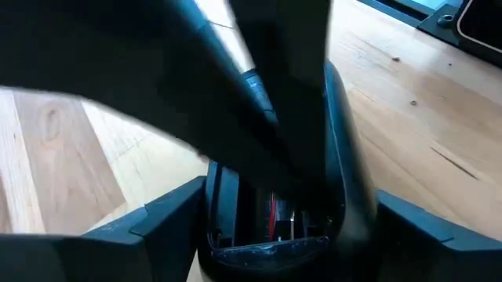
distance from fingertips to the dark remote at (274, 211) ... 2.8cm
